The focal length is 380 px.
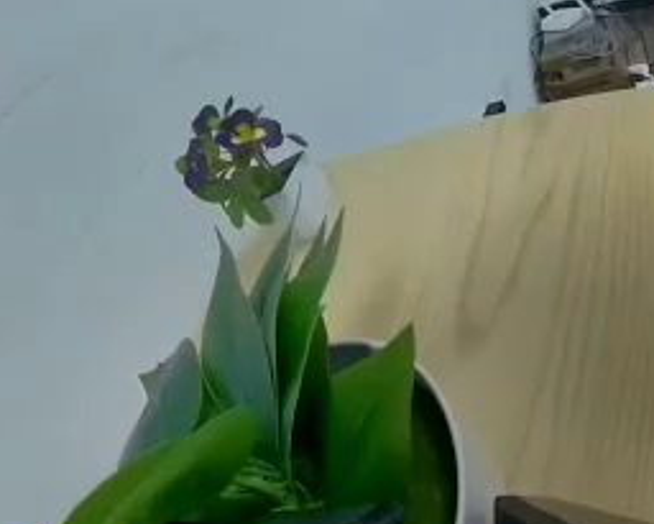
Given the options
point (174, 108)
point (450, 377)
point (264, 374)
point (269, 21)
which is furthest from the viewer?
point (269, 21)

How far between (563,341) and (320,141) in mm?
528

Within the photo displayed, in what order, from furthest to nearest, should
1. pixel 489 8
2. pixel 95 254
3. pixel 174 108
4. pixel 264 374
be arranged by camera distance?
pixel 489 8, pixel 174 108, pixel 95 254, pixel 264 374

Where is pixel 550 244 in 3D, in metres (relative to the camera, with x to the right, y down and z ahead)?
(0.146, -0.015, 0.227)

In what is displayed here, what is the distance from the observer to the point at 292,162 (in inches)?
15.46

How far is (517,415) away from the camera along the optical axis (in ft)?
0.578

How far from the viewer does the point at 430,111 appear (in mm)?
842

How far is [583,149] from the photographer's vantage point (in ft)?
0.844

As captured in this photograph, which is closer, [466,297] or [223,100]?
[466,297]

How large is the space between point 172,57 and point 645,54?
1958 mm

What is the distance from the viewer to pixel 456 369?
8.65 inches

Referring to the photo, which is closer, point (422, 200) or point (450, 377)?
point (450, 377)

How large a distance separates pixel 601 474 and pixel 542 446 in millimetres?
33

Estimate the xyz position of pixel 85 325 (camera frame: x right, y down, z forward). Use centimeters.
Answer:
(-25.4, 5.9, 39.3)

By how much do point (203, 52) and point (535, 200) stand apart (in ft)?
1.525

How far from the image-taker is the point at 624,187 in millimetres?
212

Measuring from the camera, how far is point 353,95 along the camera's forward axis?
2.246 feet

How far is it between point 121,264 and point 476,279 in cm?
37.1

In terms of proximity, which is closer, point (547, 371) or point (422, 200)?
point (547, 371)

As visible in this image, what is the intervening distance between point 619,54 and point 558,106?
137.6 cm

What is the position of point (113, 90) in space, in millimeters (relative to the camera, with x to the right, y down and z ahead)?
(-247, -193, 428)

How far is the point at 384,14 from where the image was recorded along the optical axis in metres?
0.758

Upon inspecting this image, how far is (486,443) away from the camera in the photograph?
7.01 inches
